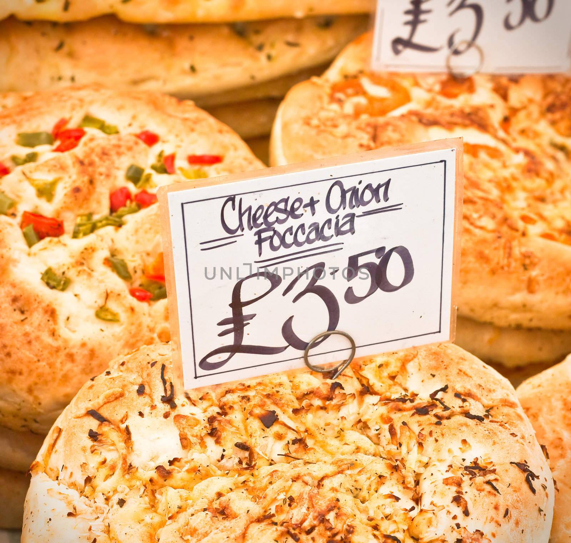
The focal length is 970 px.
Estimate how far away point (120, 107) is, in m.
0.61
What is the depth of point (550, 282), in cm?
60.5
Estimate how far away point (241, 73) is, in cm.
70.4
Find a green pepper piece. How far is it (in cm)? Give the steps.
Location: (34, 138)
Edge pixels: (16, 139), (53, 138)
Size in pixels = √((53 − 16)² + (139 − 138)²) = 37 px
Physical size ≈ 2.3 cm
Distance = focal length × physical size / size in pixels = 970 × 2.3 / 37 = 60.3 cm
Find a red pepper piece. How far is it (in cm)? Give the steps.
Location: (42, 225)
Edge pixels: (21, 217), (62, 232)
Size in pixels = √((62 − 21)² + (232 − 217)²) = 44 px
Physical size ≈ 2.5 cm
Distance = focal length × physical size / size in pixels = 970 × 2.5 / 44 = 55.1 cm
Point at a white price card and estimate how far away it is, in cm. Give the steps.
Location: (312, 260)
Edge pixels: (170, 304), (458, 217)
Size in pixels = √((458 − 170)² + (304 − 217)²) = 301 px
Physical size ≈ 14.6 cm
Distance = focal length × physical size / size in pixels = 970 × 14.6 / 301 = 47.0 cm
